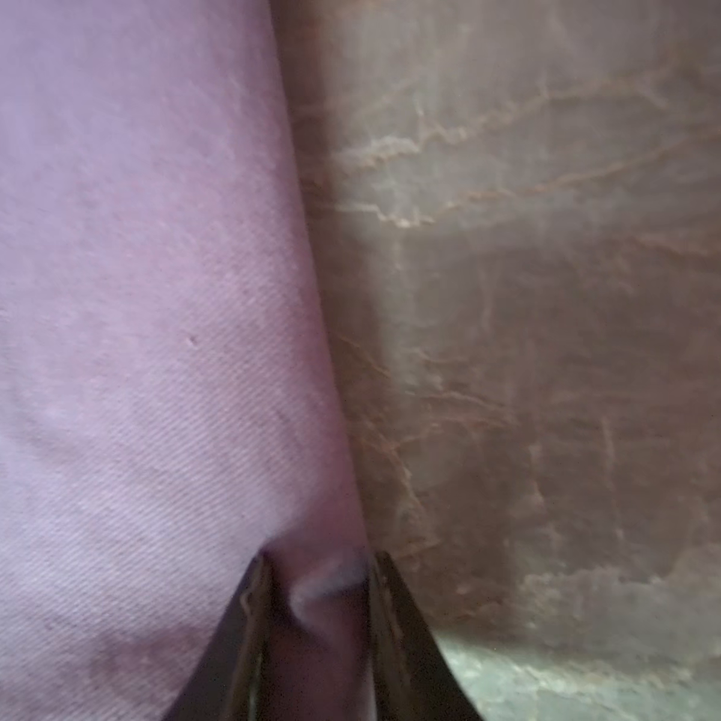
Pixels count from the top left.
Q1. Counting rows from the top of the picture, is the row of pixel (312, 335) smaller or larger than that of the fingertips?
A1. Smaller

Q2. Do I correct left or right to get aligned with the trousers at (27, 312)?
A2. Left

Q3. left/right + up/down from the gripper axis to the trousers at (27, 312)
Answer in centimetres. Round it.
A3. Left 7 centimetres, up 5 centimetres

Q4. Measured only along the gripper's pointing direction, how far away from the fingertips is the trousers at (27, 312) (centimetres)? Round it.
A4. 2 centimetres

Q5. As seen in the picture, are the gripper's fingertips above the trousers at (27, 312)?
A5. No

